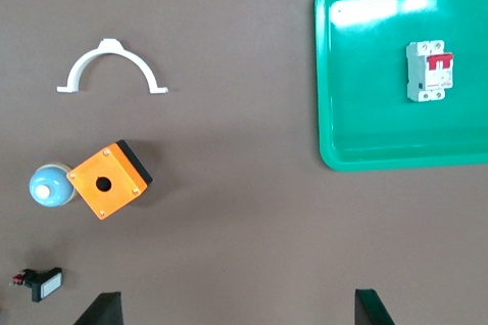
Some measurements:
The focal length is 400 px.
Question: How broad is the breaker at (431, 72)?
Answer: 61 millimeters, roughly.

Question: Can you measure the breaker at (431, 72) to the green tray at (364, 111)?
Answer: I'd say 109 millimeters.

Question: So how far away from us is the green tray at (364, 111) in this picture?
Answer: About 573 millimeters from the camera.

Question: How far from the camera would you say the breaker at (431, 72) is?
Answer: I'd say 496 millimeters.

